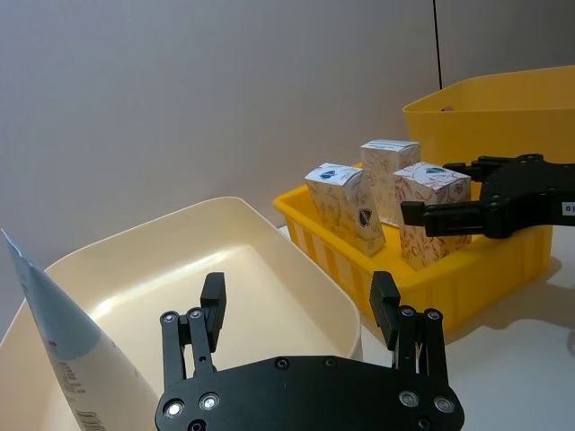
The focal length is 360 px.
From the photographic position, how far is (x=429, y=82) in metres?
0.560

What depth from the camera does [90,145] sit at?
1.323 feet

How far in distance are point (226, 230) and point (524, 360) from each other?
1.156ft

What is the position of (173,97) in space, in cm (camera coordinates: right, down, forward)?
(-13.5, -14.4, 42.2)

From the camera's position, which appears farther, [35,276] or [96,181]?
[96,181]

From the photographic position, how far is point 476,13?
55.5 centimetres

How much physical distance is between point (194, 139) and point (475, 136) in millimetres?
341

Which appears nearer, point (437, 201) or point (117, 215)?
point (437, 201)

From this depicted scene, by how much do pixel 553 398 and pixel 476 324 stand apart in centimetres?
6.8

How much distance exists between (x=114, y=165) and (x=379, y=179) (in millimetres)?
318

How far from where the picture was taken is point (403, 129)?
56.9cm

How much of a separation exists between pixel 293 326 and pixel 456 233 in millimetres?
167

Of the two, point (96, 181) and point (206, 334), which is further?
point (96, 181)

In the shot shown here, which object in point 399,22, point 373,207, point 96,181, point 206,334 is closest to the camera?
point 206,334

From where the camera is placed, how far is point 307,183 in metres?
0.384

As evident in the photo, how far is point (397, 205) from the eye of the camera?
34.4 centimetres

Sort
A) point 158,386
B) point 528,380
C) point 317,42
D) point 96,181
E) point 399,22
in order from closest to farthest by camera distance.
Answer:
point 528,380, point 158,386, point 96,181, point 317,42, point 399,22

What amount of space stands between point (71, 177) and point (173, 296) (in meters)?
0.183

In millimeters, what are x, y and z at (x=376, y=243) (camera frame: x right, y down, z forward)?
(99, 29, 389)

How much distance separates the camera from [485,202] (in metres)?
0.232

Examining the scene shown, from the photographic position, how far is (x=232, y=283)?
0.419m

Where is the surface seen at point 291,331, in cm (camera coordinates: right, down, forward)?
(0.5, 10.5, 32.5)

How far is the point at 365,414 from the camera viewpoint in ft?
0.356
